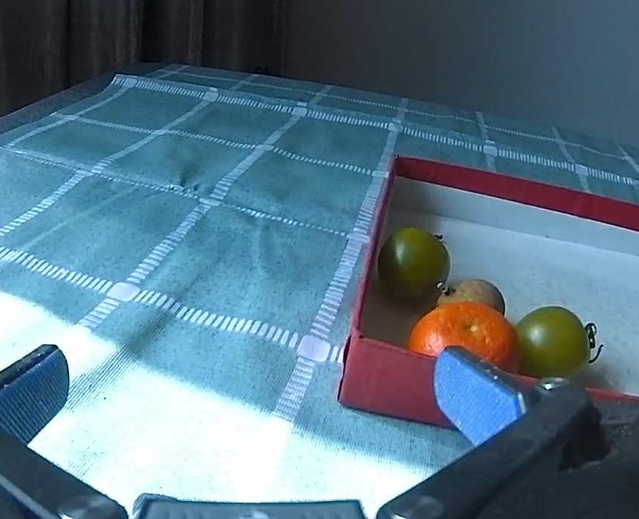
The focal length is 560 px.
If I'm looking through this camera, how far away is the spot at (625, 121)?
Close to 104.7 centimetres.

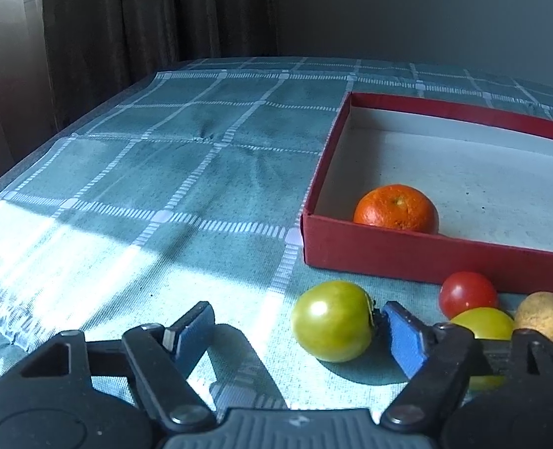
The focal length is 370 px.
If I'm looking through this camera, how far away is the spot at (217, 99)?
Close to 41.5 centimetres.

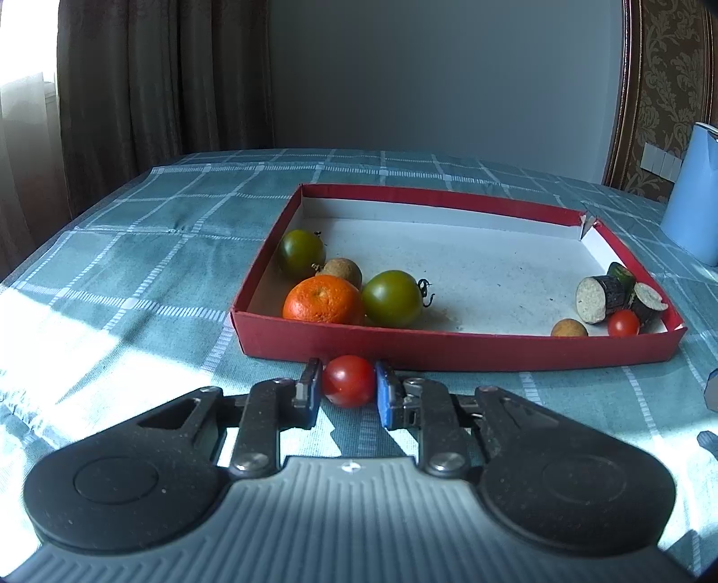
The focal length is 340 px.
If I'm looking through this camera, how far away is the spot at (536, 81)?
Close to 80.9 centimetres.

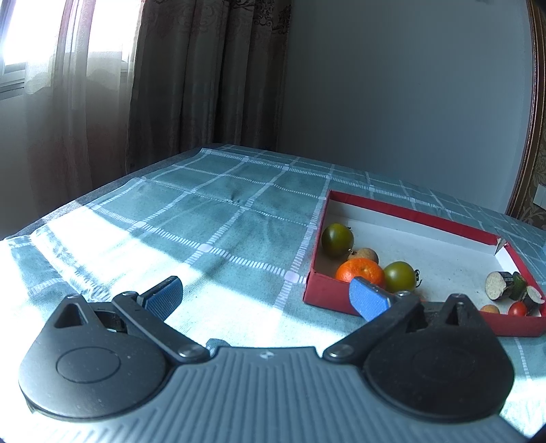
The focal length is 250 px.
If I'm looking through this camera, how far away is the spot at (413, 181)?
Close to 105.4 centimetres.

